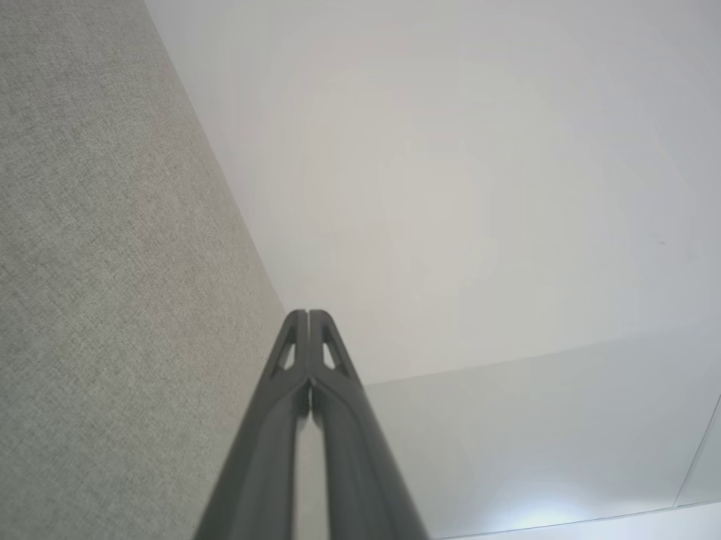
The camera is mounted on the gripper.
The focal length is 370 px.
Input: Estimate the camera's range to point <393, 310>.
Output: 0.765 m
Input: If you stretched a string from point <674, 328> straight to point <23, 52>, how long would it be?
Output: 1.097 m
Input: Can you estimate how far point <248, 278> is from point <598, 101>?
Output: 0.575 m
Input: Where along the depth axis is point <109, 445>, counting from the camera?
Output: 0.160 m
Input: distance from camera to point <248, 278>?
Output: 0.387 m
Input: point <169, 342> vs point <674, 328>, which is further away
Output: Point <674, 328>
